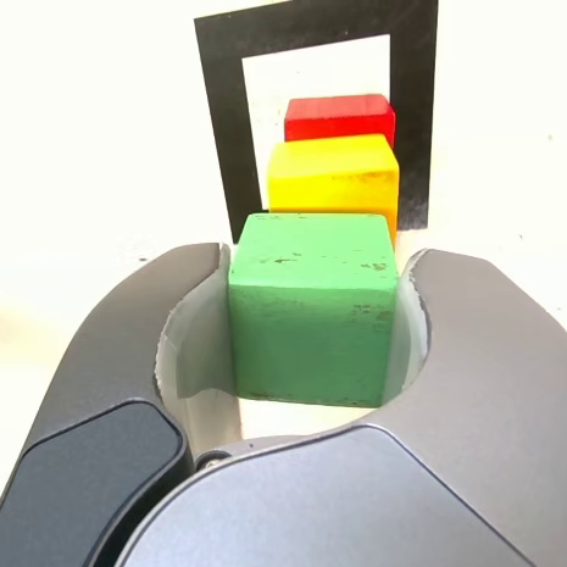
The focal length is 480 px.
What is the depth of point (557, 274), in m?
0.224
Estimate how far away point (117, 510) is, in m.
0.060
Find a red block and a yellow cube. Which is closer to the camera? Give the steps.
Red block: at (346, 115), depth ≈ 17.2 cm
Yellow cube: at (349, 173), depth ≈ 13.9 cm
Compare the depths: 13.9 < 17.2
Answer: yellow cube
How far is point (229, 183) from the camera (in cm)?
23.0
